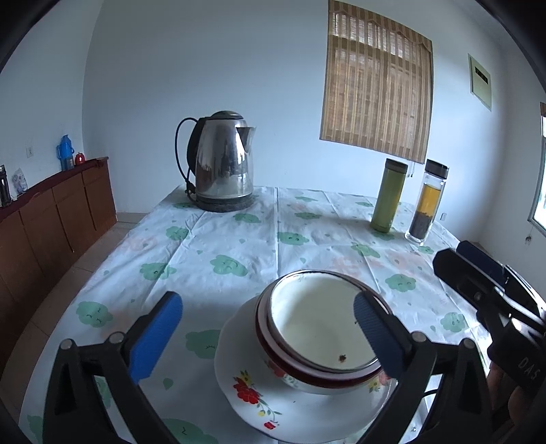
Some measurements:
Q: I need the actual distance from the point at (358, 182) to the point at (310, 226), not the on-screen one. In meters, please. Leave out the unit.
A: 1.590
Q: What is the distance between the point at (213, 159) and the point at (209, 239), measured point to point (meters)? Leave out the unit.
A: 0.208
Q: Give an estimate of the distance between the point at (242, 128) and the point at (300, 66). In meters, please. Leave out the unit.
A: 1.452
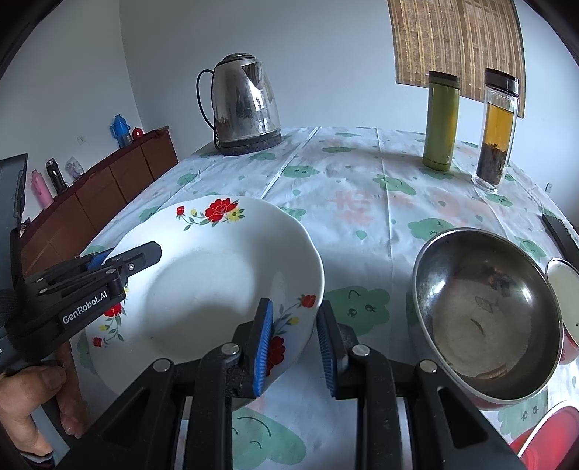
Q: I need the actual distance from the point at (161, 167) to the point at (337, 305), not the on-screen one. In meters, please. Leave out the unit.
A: 2.416
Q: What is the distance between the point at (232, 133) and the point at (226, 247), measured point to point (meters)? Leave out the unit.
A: 0.399
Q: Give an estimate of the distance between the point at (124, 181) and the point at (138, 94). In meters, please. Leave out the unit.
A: 1.133
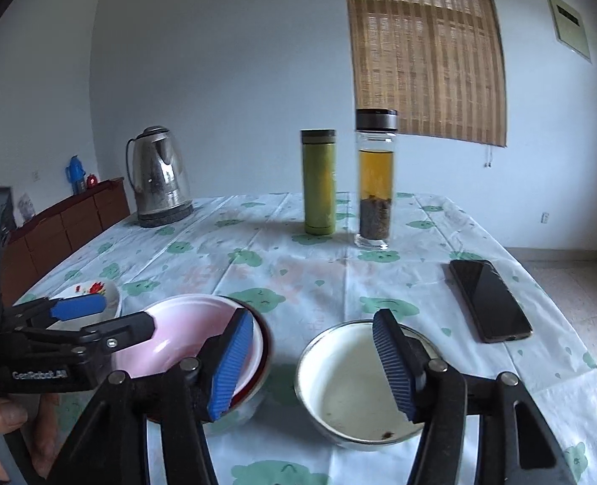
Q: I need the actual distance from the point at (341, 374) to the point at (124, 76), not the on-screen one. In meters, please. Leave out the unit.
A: 2.757
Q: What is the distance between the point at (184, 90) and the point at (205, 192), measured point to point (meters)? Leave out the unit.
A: 0.870
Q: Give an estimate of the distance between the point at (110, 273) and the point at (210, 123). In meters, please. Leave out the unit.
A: 1.681
